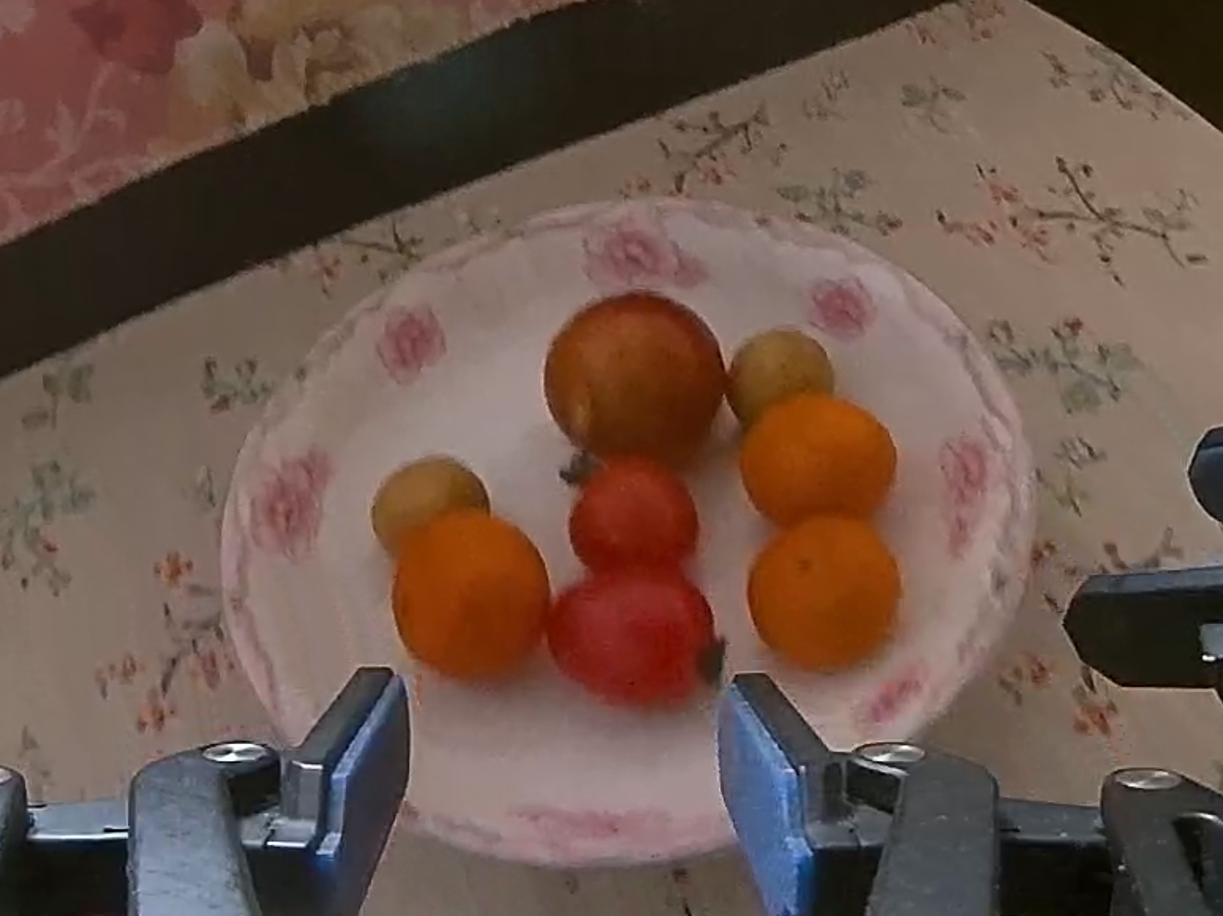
Question: Is the measured width of the red cherry tomato at pixel <631, 640> below 1.9 inches?
Answer: Yes

Question: In the wrist camera image, which vertical direction is the plate at pixel <525, 768> from the tan round fruit at pixel <419, 490>? Reply with down or up.
Answer: Down

Question: Is the width of the brown fruit at pixel <639, 362> under 1 inch?
Answer: No

Question: Given that the red cherry tomato at pixel <631, 640> won't move, must the tan round fruit at pixel <419, 490> go left or right to reach it?
Answer: Right

Question: Relative to where the brown fruit at pixel <639, 362> is in the frame, is the plate at pixel <525, 768> up or down?
Answer: Down

Question: Hey, in this wrist-cam shot, is the tan round fruit at pixel <419, 490> down or up from the red cherry tomato at pixel <631, 640>?
Answer: Up

Question: In this image, would the brown fruit at pixel <639, 362> be right or left of the tan round fruit at pixel <419, 490>?
Answer: Right

